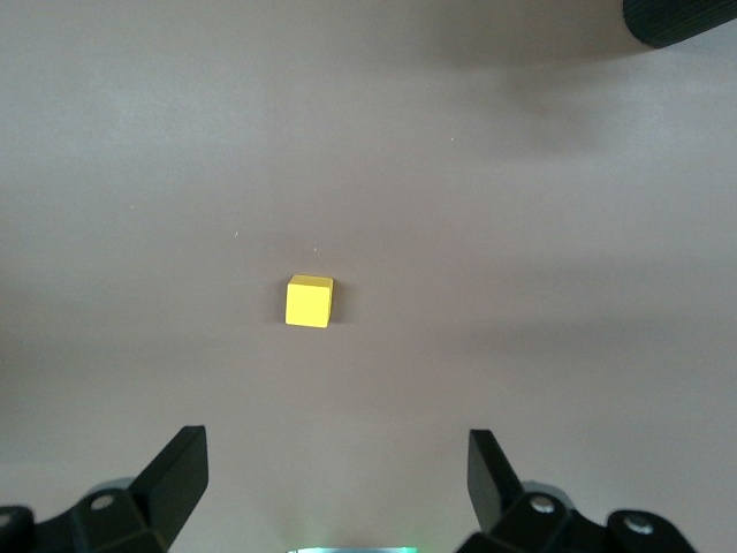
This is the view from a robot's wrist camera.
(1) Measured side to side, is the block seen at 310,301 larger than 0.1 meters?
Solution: No
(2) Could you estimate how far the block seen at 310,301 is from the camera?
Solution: Approximately 0.523 meters
